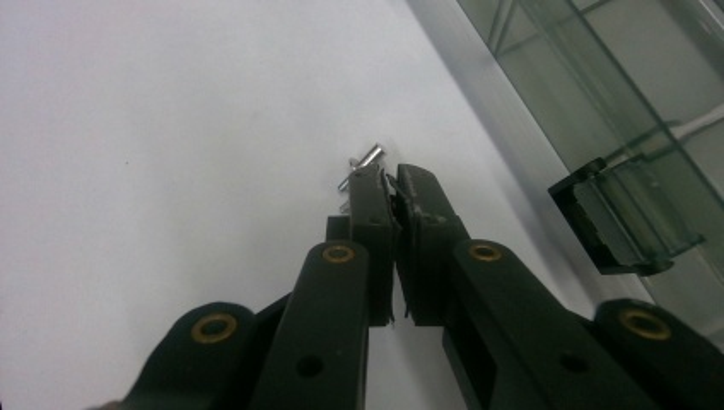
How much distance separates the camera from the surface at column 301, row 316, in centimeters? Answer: approx. 6 cm
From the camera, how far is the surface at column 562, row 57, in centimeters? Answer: approx. 8 cm
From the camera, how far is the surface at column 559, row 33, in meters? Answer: approx. 0.08 m
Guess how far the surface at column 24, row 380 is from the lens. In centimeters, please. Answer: approx. 12 cm
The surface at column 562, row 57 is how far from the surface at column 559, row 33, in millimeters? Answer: approx. 5 mm
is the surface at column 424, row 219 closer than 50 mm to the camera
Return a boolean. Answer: false
